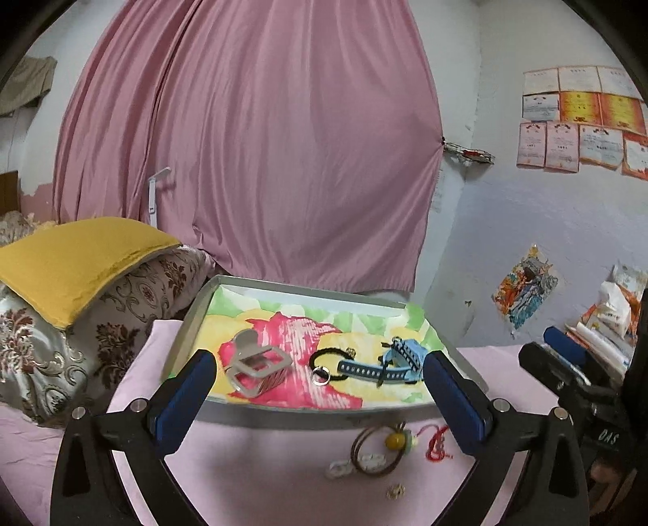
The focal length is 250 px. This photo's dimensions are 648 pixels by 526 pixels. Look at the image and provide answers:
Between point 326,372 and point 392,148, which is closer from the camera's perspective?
point 326,372

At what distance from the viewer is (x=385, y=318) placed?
0.442m

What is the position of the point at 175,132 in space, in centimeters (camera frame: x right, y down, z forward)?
(-76.1, -78.8, 97.4)

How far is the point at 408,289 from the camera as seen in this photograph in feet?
4.952

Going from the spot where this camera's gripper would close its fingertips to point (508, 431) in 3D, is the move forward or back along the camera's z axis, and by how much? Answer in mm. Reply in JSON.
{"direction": "back", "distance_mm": 84}

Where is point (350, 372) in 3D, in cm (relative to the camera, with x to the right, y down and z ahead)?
(3.4, 10.0, 26.1)

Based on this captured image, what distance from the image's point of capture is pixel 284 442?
0.175 metres

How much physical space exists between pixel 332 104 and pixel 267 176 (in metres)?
0.501

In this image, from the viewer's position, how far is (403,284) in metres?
1.494

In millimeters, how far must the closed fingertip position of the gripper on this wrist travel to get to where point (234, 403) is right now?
88

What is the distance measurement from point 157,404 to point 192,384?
19mm

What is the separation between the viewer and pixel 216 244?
1.245 metres

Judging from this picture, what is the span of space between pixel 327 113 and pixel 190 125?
70.6cm

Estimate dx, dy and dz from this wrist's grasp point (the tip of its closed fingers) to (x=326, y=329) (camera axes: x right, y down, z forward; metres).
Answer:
(0.009, 0.034, 0.228)

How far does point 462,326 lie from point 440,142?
1.087 m

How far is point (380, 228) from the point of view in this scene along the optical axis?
4.412ft

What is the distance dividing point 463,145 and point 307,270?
4.224 ft

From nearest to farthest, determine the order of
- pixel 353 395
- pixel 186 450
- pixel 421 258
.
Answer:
1. pixel 186 450
2. pixel 353 395
3. pixel 421 258

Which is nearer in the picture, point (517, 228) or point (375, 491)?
point (375, 491)

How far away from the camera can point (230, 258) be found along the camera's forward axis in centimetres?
129.0

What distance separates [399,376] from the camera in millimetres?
256

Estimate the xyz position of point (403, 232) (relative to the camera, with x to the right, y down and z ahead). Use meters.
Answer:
(0.475, -0.283, 1.351)

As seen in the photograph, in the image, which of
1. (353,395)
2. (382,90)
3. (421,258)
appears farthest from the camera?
(421,258)

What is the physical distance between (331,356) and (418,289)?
4.663 ft

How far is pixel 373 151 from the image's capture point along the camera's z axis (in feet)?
3.746

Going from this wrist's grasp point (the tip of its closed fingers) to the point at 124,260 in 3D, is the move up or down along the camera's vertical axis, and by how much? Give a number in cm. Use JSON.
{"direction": "up", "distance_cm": 8.3}
